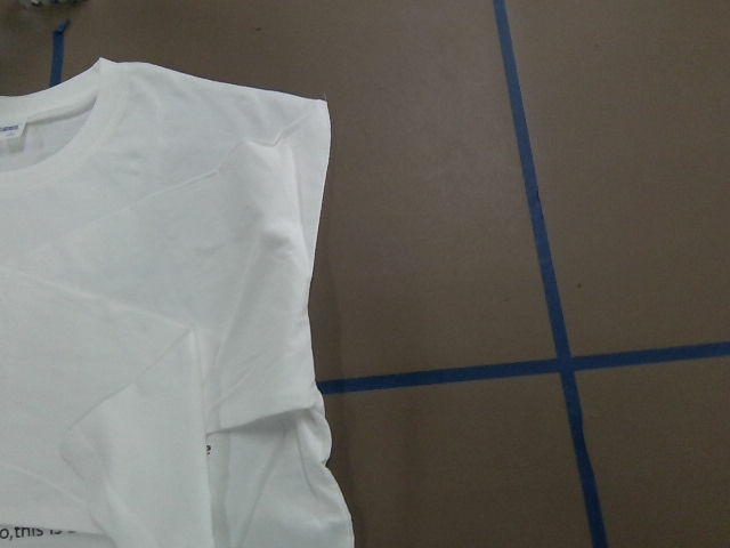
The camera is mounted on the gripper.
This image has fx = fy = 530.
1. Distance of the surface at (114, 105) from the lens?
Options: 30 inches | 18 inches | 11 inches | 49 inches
18 inches
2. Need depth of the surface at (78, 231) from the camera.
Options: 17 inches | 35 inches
17 inches
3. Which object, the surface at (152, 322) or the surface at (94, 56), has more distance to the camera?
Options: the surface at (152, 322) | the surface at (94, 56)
the surface at (94, 56)
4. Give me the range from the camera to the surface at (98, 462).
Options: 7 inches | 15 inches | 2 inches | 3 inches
15 inches
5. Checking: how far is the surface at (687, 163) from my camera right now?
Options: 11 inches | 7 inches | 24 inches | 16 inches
16 inches
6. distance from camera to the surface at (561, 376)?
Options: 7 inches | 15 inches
15 inches
